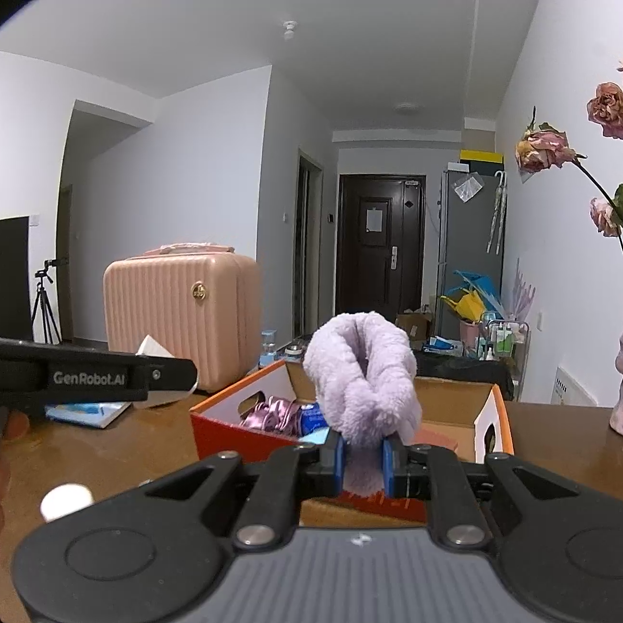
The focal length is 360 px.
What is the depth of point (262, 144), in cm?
253.4
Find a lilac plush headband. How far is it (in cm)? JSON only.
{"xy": [361, 378], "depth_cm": 13.6}
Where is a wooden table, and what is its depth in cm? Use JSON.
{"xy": [577, 446], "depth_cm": 43.7}
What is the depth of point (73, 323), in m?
3.419
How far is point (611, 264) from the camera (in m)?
0.945
